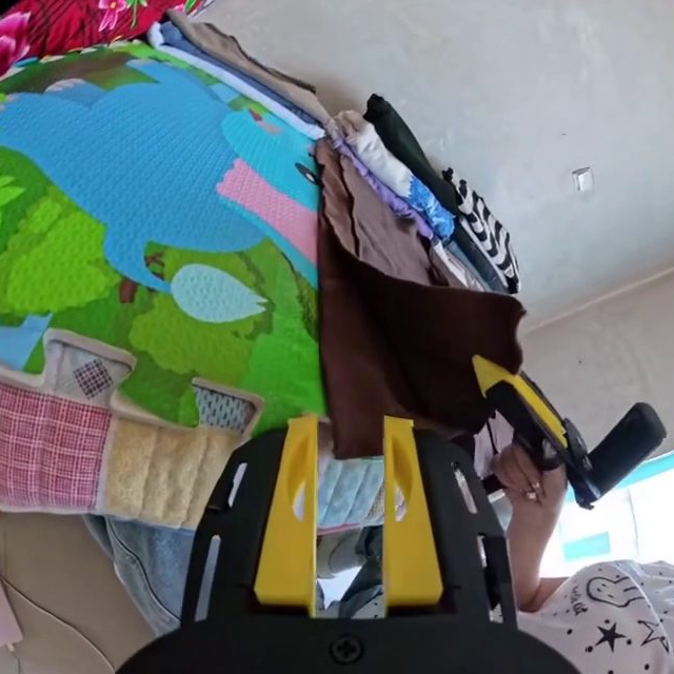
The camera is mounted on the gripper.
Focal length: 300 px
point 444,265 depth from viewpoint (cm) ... 86
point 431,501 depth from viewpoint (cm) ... 7
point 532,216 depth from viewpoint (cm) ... 120
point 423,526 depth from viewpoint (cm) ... 6
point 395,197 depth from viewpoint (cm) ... 74
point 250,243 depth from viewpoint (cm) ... 24
